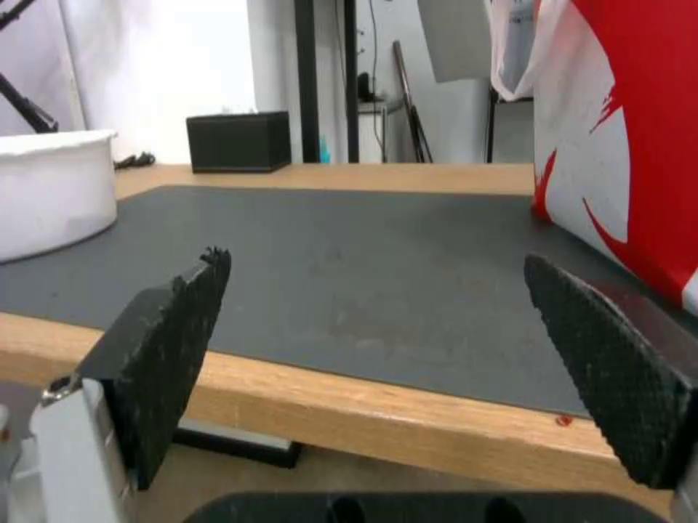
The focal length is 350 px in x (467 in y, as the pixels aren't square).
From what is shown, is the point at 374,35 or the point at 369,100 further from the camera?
the point at 374,35

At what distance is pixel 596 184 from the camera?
0.923 ft

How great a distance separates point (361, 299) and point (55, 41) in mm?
1109

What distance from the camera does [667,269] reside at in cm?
24.2

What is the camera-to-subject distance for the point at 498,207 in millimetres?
500

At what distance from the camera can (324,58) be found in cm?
121.8

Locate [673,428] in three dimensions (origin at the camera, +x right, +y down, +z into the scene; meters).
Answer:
(0.066, 0.026, 0.072)

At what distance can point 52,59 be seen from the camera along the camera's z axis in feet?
3.138

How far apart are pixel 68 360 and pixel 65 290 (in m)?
0.117

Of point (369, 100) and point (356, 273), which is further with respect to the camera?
point (369, 100)

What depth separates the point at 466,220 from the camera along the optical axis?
1.508 ft

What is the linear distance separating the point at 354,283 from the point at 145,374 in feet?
0.857

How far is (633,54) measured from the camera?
0.765 ft

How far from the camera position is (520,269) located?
338 millimetres

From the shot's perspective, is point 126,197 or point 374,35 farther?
point 374,35

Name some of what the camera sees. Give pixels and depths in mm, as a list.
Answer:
- counter [406, 416]: 213 mm

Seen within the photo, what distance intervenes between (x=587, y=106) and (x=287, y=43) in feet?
3.017

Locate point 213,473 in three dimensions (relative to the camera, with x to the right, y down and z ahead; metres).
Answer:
(-0.447, 0.529, 1.159)
